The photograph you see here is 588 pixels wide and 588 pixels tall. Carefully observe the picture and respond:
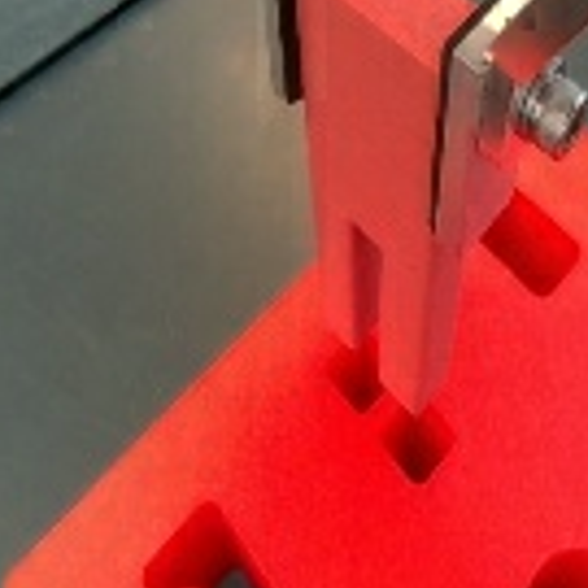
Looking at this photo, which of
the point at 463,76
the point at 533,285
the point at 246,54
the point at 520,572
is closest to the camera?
the point at 463,76

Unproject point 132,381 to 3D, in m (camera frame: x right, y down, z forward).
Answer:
(-0.064, 0.026, 0.281)

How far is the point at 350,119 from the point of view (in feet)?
0.46

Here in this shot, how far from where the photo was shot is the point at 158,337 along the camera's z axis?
0.29 meters

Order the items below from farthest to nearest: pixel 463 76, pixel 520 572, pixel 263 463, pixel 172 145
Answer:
1. pixel 172 145
2. pixel 263 463
3. pixel 520 572
4. pixel 463 76

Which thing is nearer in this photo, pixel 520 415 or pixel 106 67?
pixel 520 415

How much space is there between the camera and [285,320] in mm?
229

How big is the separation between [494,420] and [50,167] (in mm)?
232

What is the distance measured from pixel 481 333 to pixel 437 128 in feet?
0.37

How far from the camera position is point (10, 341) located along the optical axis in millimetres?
294

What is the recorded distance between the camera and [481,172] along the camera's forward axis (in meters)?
0.12

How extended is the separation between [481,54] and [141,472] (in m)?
0.15

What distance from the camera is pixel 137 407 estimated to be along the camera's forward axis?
0.28 metres

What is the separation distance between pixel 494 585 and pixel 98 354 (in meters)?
0.18

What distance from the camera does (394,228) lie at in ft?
0.48

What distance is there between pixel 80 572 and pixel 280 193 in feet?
0.53

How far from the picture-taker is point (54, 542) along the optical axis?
0.20 m

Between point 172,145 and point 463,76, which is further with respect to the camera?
point 172,145

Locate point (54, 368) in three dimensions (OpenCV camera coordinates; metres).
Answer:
(-0.098, 0.023, 0.288)

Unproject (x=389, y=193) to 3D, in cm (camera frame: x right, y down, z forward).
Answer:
(2.0, -1.6, 14.1)

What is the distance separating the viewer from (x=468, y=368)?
0.703 feet

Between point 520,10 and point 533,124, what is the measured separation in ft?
0.04

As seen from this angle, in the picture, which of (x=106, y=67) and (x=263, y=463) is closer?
(x=263, y=463)
